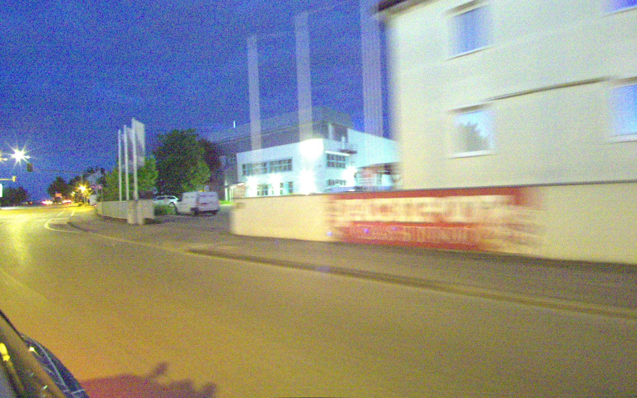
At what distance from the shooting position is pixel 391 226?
8.73 meters

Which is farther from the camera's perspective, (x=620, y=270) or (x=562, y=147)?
(x=562, y=147)

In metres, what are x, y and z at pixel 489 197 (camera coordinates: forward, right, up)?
(7.32, 3.89, 0.01)

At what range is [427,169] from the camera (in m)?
10.6

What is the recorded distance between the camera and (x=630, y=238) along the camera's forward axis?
5.96 m

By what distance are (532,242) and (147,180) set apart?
96.1 ft

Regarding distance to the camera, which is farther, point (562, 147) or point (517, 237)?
point (562, 147)

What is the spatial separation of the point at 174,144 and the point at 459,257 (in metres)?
46.9

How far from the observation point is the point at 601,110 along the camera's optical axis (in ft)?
26.0

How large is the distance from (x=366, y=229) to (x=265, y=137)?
4506 centimetres

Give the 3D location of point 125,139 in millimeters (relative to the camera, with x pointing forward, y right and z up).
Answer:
(24481, -13869, 4172)

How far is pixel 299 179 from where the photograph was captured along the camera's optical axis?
4808cm

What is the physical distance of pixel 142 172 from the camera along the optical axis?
2853cm

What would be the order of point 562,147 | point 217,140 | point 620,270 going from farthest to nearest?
point 217,140
point 562,147
point 620,270

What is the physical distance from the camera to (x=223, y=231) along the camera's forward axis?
1521 centimetres

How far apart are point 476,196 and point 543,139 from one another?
3006mm

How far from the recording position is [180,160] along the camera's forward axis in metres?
46.5

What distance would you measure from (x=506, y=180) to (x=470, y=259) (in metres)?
3.17

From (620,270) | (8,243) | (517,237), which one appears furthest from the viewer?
(8,243)

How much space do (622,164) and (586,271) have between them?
342 cm

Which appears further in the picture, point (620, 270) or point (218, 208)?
point (218, 208)

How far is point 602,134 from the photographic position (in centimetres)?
792

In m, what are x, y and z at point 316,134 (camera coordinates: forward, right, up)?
(45.92, 0.32, 8.58)
